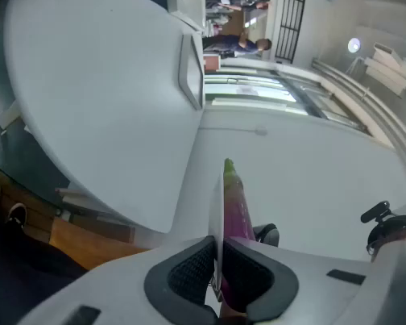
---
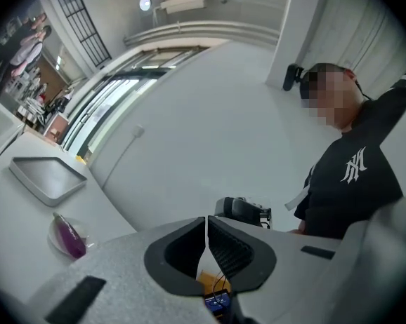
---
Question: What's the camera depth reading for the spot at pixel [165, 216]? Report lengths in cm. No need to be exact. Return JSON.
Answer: {"answer_cm": 56}

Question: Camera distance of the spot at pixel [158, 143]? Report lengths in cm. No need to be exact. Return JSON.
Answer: {"answer_cm": 72}

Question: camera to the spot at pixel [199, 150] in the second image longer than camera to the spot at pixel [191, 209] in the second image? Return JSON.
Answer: {"answer": true}

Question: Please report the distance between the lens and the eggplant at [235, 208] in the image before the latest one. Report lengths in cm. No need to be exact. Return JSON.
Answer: {"answer_cm": 11}

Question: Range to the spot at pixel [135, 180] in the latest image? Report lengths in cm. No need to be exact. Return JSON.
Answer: {"answer_cm": 63}

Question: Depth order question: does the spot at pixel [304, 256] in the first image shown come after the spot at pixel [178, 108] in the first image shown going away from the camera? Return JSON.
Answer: {"answer": false}

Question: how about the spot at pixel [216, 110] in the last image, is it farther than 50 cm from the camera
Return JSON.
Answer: {"answer": true}

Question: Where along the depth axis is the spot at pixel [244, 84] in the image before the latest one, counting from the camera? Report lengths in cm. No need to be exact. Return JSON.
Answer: {"answer_cm": 214}

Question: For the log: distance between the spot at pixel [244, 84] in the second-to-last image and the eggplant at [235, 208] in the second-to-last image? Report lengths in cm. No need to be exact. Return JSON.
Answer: {"answer_cm": 270}

